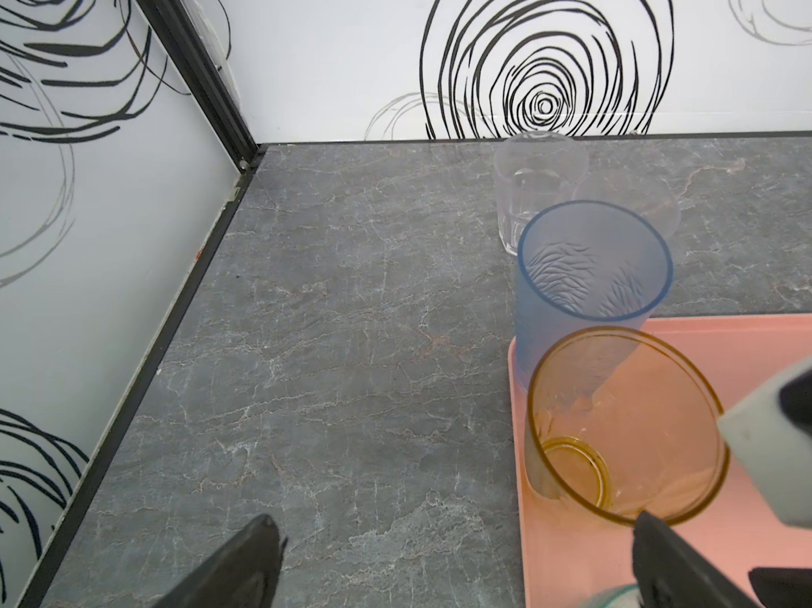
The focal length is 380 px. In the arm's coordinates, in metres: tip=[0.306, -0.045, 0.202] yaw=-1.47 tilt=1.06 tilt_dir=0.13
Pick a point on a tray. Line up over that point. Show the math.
Tray: pixel (575, 550)
Spot straight below the gripper: (469, 568)
Offset right in the image ≈ 0.073 m
Offset up in the image ≈ 0.010 m
Image right, in the arm's axes = (cos(yaw), sin(yaw)) = (cos(-1.47), sin(-1.47)) = (0.101, -0.995)
Image up, in the arm's axes = (-sin(yaw), cos(yaw)) = (0.995, 0.101)
Move = offset right · image right + offset up · image up = 0.073 · (0.101, -0.995) + 0.010 · (0.995, 0.101) = (0.017, -0.072) m
New position = tip + move = (0.306, -0.045) + (0.017, -0.072) = (0.323, -0.117) m
Distance to move = √(0.017² + (-0.072)²) = 0.074 m
Lined up already (within 0.02 m)? 0.074 ≥ 0.02, so no
